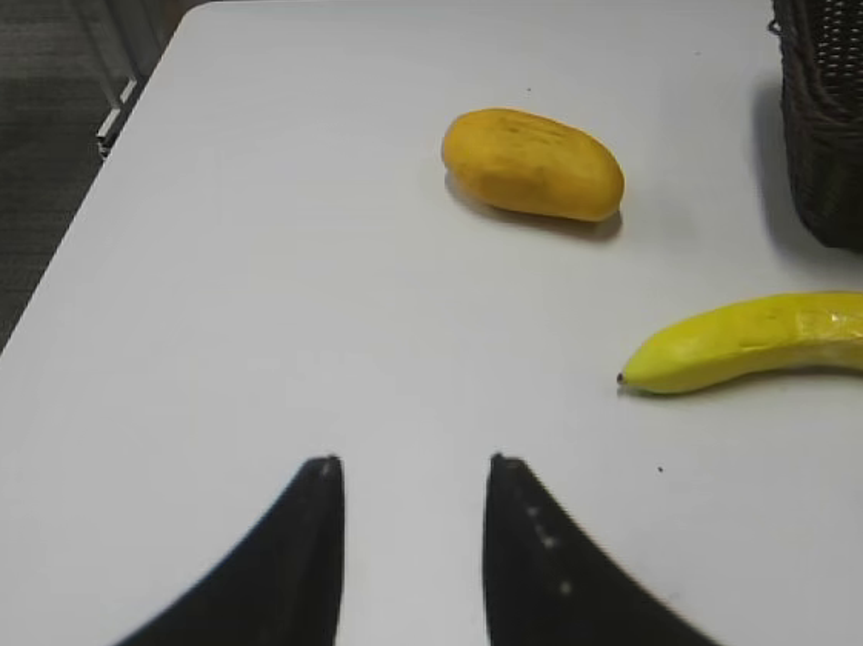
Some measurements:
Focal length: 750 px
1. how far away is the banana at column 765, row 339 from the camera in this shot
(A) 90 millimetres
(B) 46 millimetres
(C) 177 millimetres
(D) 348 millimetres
D
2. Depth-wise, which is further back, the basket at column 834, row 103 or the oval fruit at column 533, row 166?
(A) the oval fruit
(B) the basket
A
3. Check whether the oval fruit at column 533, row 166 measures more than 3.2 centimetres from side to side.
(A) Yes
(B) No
A
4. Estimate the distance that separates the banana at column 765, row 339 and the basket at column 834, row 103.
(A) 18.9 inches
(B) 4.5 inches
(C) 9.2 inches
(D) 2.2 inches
B
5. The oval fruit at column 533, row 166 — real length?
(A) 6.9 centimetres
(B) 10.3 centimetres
B
